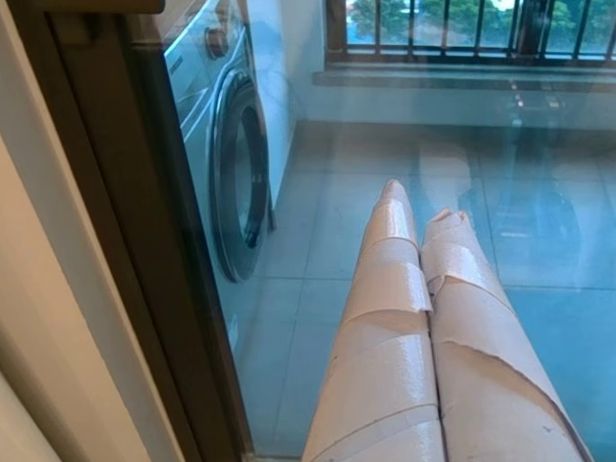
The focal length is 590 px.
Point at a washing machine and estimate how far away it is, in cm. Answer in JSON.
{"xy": [209, 51], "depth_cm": 64.9}
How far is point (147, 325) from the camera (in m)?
0.871
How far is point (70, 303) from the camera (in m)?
0.718
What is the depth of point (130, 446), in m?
0.926
